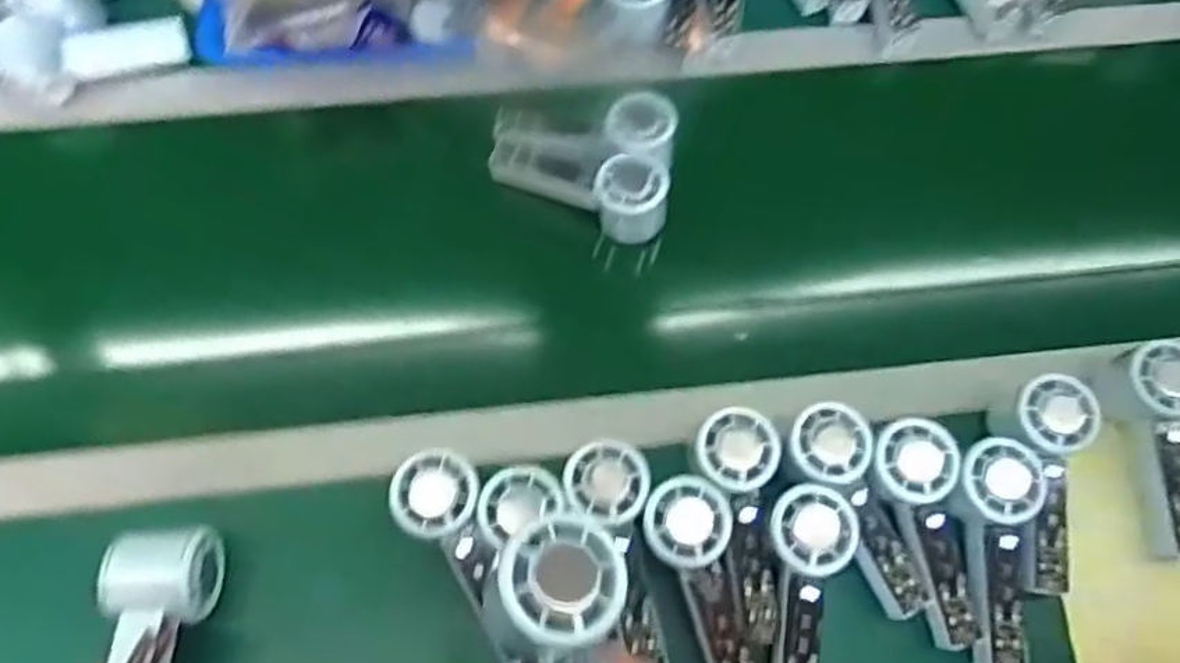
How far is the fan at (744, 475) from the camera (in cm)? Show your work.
Edge pixels: (751, 408), (751, 641)
Physical size ~ 16.0 cm
Size in pixels = 641 - 408 = 233 px
Focal length ~ 840 px
Distance = focal length * physical size / size in pixels = 840 * 16.0 / 233 = 57.7 cm
